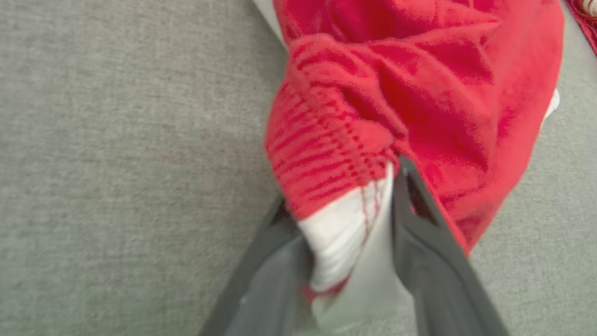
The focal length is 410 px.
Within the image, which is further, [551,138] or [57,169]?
[551,138]

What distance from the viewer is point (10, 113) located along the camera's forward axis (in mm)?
112

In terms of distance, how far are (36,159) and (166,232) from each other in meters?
0.038

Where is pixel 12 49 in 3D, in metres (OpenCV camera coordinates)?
(-0.079, -0.033, 0.117)

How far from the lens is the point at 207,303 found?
0.393 ft

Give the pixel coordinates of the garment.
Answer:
(407,28)

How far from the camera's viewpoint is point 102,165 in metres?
0.118

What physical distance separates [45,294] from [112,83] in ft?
0.199

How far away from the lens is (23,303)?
0.334 feet

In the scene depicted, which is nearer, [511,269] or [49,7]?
[49,7]

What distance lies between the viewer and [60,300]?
0.344ft

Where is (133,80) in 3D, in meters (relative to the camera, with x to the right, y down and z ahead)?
(-0.051, -0.027, 0.130)

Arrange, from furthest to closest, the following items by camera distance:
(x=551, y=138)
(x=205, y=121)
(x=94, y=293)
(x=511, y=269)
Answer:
(x=551, y=138) > (x=511, y=269) > (x=205, y=121) > (x=94, y=293)

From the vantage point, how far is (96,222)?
0.113 meters

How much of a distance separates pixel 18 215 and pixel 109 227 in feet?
0.068

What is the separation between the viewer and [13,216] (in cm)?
10.5

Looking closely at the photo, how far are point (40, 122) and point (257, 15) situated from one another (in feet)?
0.285

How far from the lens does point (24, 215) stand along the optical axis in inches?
4.19
